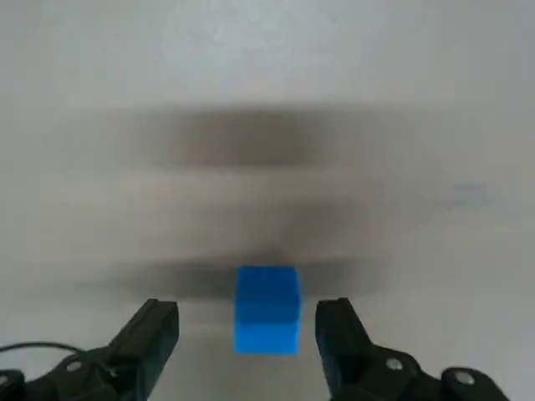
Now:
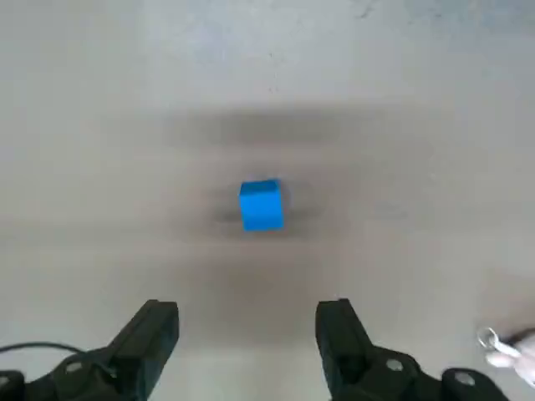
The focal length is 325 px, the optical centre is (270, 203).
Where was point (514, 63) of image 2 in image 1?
out of view
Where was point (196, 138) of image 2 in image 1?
[123, 50]
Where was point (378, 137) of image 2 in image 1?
[470, 52]
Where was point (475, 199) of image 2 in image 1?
out of view
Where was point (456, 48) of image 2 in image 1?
out of view
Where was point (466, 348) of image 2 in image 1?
out of view
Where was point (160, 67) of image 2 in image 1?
out of view
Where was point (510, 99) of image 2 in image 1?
out of view
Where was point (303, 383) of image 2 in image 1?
out of view
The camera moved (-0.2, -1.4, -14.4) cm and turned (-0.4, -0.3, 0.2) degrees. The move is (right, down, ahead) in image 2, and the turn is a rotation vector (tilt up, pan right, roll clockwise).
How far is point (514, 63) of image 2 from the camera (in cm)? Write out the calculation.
In image 1: out of view, so can't triangulate
Depth by eye ≈ 27.7 cm
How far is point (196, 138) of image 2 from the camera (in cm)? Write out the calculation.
In image 1: (123, 50)
Lens distortion: small
Without the rotation = (123, 50) rotated by (0.4, 0.3, -0.2) degrees = (124, 48)
Disparity in y = 48 - 138 = -90 px
Pixels from centre = 48 - 203 = -155 px
Depth = (focal length × move down - pixels from centre × move ahead) / disparity = (325 × (-1.4) - (-155) × (-14.4)) / (-90) = (-455 - 2232) / (-90) = -2687 / (-90) = 29.9 cm
